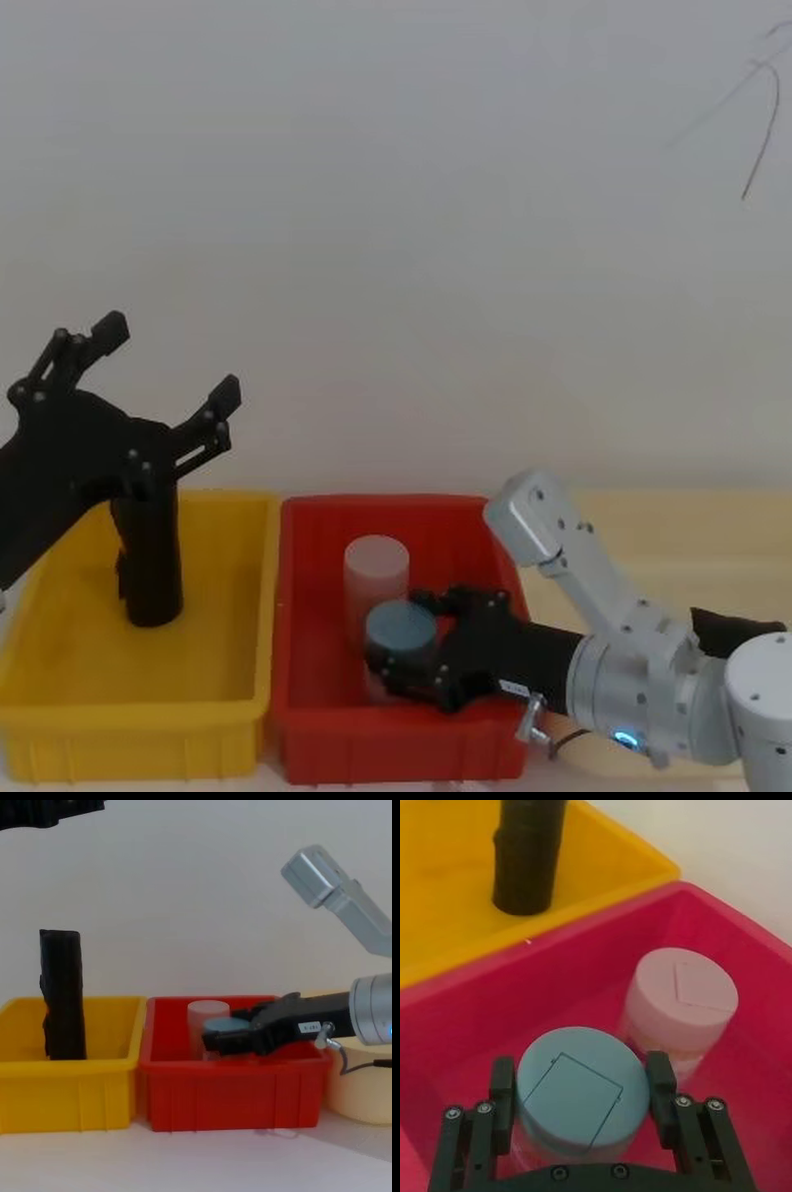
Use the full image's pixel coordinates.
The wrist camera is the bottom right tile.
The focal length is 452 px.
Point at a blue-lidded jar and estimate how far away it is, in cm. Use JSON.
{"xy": [577, 1094], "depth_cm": 16.1}
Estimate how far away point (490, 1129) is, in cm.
14.1
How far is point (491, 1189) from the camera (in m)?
0.108
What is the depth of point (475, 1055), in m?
0.259
